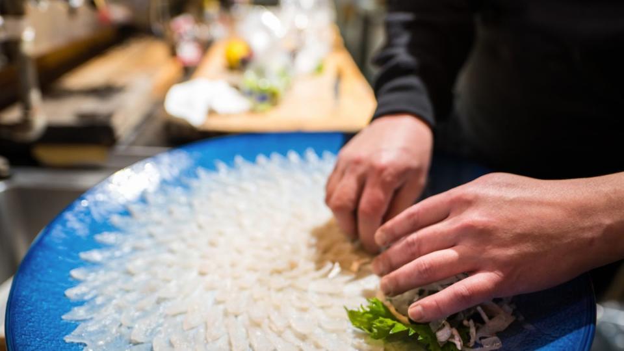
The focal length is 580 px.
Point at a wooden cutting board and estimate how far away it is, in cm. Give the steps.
Pixel: (300, 97)
Edges: (173, 119), (374, 97)
Apparent size = sqrt((374 - 173)^2 + (119 - 97)^2) = 202 px
True size ≈ 39.3 cm
Depth = focal length * true size / apparent size = 580 * 39.3 / 202 = 112.8 cm
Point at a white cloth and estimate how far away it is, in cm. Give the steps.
Pixel: (203, 100)
Edges: (164, 101), (246, 99)
Apparent size = sqrt((246 - 164)^2 + (101 - 99)^2) = 82 px
True size ≈ 14.1 cm
Depth = focal length * true size / apparent size = 580 * 14.1 / 82 = 99.7 cm
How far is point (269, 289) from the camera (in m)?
0.49
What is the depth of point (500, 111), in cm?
66.8
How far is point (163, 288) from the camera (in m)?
0.48
